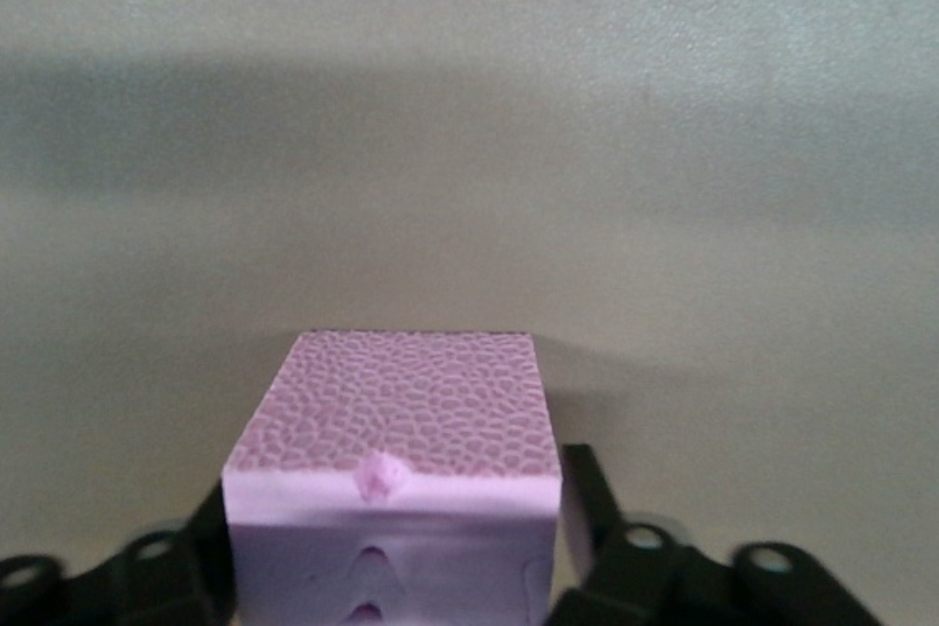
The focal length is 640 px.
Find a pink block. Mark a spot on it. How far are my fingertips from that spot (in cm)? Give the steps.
Where the fingertips would meet: pixel (417, 465), depth ~ 16.4 cm
Pink block: pixel (392, 478), depth ~ 11.1 cm
Ahead = object depth - fingertip depth = 11.1 - 16.4 = -5.3 cm
Right of the fingertips ~ -0.1 cm
Down from the fingertips ~ -1.7 cm
Straight-line distance = sqrt(ahead**2 + right**2 + down**2) = sqrt((-5.3)**2 + (-0.1)**2 + (-1.7)**2) = 5.6 cm
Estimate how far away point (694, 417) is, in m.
0.172
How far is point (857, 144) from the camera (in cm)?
15.3
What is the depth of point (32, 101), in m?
0.154
